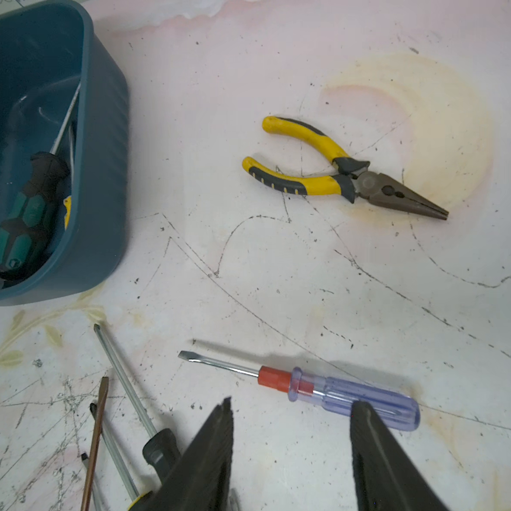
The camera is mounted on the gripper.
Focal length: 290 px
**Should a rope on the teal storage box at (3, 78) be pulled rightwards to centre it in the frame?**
yes

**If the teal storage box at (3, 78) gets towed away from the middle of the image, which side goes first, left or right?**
left

